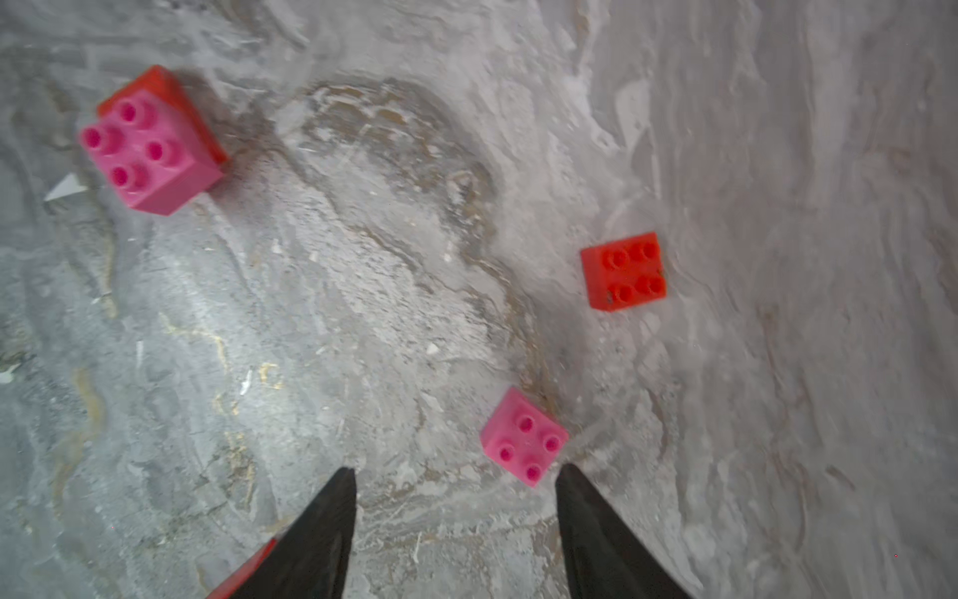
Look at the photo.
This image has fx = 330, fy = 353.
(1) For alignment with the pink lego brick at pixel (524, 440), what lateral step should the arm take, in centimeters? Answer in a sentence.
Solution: To be in line with the pink lego brick at pixel (524, 440), the fingertips should slide 3.1 cm right.
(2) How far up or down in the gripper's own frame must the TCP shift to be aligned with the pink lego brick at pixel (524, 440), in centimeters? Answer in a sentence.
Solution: The up/down offset of the pink lego brick at pixel (524, 440) from the tool axis, in the gripper's frame, is 4.7 cm down.
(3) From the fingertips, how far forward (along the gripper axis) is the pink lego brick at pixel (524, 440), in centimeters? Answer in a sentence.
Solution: The forward offset of the pink lego brick at pixel (524, 440) from the gripper's fingertips along the tool axis is 5.7 cm.
